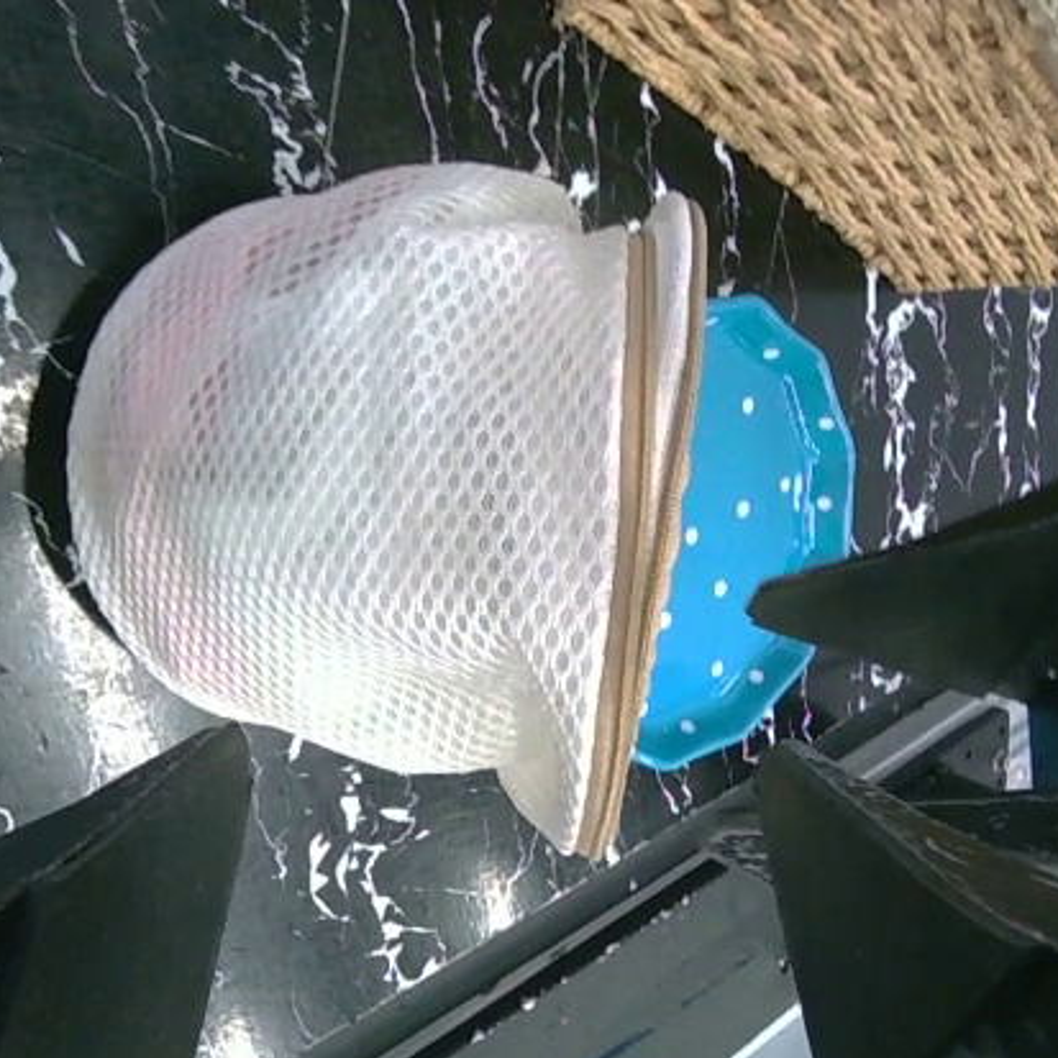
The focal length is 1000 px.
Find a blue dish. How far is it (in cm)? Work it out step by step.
Pixel: (769, 488)
Edge pixels: (727, 744), (793, 334)
Size in the image = √((793 − 727)² + (744 − 334)²) = 415 px
Real size ≈ 18.1 cm
Distance from the camera = focal length × real size ÷ size in the image = 1000 × 18.1 ÷ 415 = 43.6 cm
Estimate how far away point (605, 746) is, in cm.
20.1
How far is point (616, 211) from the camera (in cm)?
38.1
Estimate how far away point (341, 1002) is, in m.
0.385
